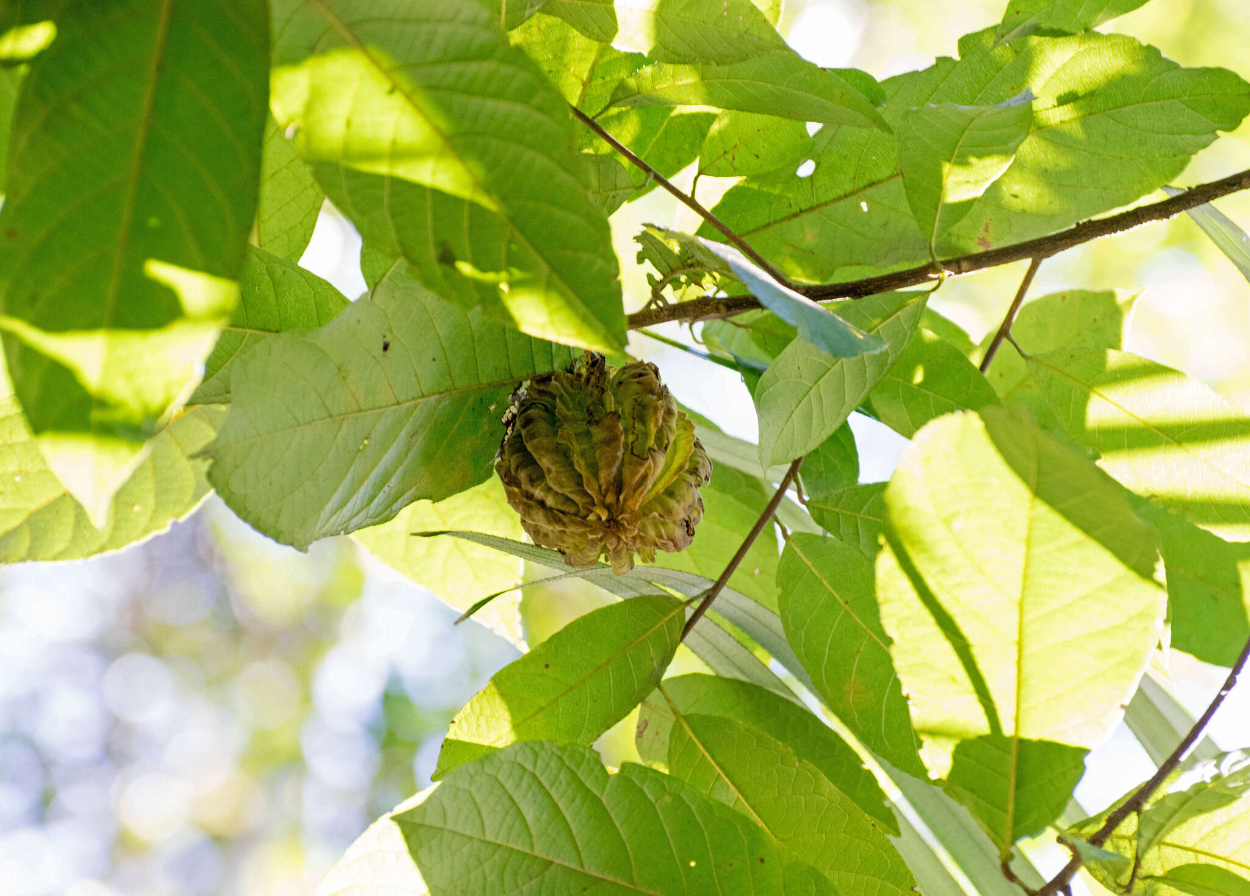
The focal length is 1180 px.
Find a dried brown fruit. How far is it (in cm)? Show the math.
Pixel: (603, 465)
Edge pixels: (533, 380), (675, 550)
Size in the image = √((675 − 533)² + (550 − 380)²) = 222 px
Real size ≈ 6.6 cm
Distance from the camera = focal length × real size / size in the image = 1180 × 6.6 / 222 = 35.1 cm
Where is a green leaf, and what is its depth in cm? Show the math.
Pixel: (1011, 610)
Edge pixels: (997, 412), (1030, 831)
Size in the image = √((1030 − 997)² + (831 − 412)²) = 420 px
Real size ≈ 9.2 cm
Distance from the camera = focal length × real size / size in the image = 1180 × 9.2 / 420 = 25.8 cm
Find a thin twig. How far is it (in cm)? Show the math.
Pixel: (682, 197)
Edge pixels: (571, 108), (791, 285)
Size in the image = √((791 − 571)² + (285 − 108)²) = 282 px
Real size ≈ 8.1 cm
Distance from the camera = focal length × real size / size in the image = 1180 × 8.1 / 282 = 33.9 cm
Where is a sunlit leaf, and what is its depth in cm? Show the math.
Pixel: (588, 830)
Edge pixels: (397, 815), (831, 886)
Size in the image = √((831 − 397)² + (886 − 815)²) = 440 px
Real size ≈ 11.0 cm
Distance from the camera = focal length × real size / size in the image = 1180 × 11.0 / 440 = 29.5 cm
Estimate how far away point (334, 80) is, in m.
0.228
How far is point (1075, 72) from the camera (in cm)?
37.0
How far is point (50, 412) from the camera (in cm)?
19.6
